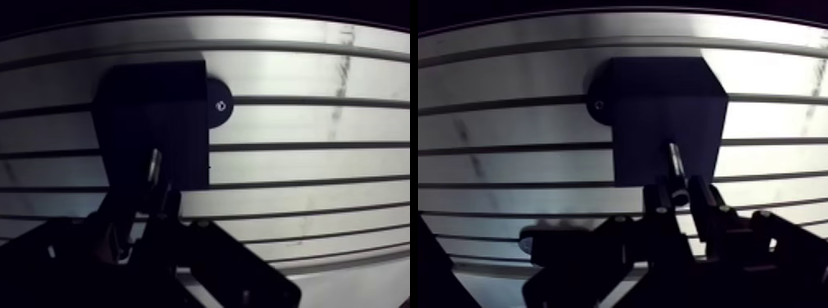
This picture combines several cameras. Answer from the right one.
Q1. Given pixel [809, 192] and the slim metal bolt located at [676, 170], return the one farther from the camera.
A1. Pixel [809, 192].

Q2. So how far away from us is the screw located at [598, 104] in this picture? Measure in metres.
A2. Approximately 0.256 m.

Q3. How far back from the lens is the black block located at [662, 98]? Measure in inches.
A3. Approximately 7.4 in.

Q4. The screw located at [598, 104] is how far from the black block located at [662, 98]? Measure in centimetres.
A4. Approximately 8.1 cm.

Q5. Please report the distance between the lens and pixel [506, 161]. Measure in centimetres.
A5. Approximately 30.4 cm.

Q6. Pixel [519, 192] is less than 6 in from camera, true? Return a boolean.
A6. False

